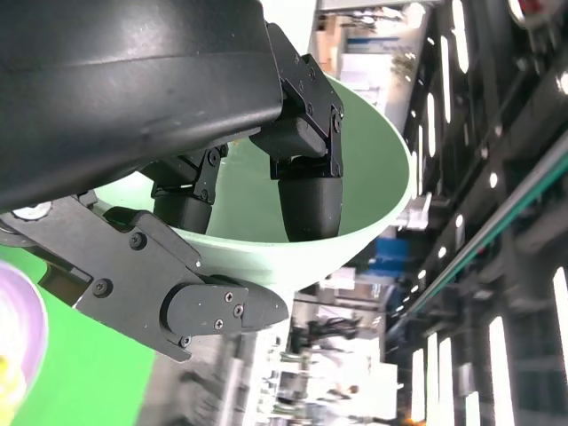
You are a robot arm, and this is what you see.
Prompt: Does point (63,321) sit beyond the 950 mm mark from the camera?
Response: No.

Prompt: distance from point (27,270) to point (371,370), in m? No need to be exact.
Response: It's about 1.36 m.

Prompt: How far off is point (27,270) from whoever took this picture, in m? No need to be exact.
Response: It's 0.40 m away.

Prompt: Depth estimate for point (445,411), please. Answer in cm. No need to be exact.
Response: Close to 532 cm.

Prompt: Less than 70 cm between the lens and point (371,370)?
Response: No.

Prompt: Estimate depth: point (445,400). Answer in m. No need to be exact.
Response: That's 5.42 m.

